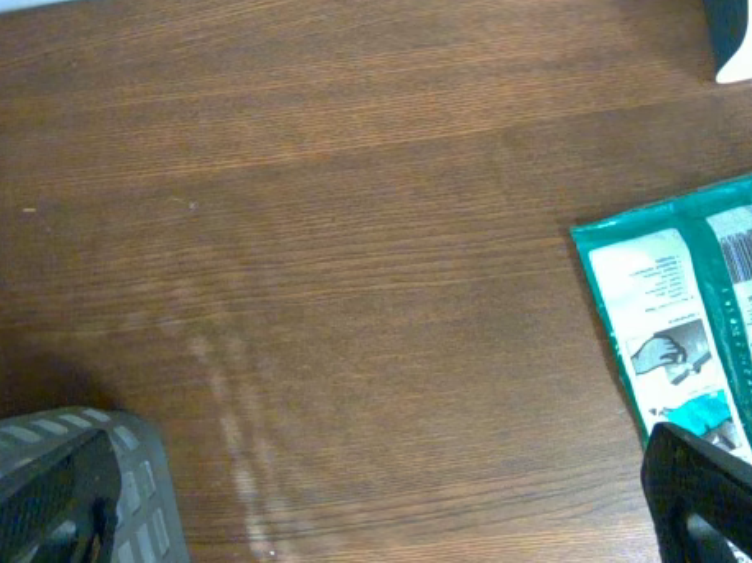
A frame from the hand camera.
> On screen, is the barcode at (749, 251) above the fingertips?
Yes.
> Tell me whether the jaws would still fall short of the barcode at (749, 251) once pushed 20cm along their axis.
Yes.
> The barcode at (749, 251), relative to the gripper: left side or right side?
Right.
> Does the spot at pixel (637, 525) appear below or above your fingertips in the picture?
Below.
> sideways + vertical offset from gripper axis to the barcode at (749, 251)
24.0cm to the right, 7.1cm down.
